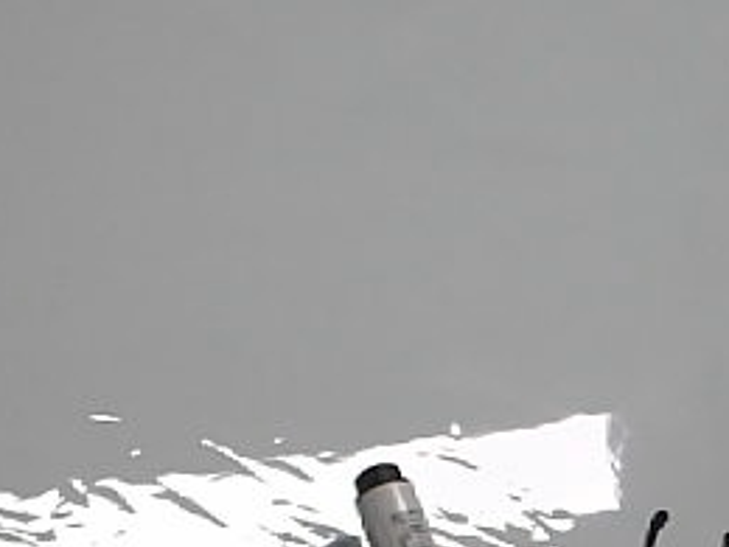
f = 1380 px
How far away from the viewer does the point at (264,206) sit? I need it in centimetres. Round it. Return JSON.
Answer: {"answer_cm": 43}
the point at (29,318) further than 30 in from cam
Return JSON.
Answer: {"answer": false}
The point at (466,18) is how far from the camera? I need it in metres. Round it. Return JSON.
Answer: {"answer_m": 0.50}
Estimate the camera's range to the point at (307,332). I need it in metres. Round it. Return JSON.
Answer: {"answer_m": 0.41}
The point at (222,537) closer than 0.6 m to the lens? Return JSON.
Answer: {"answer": true}
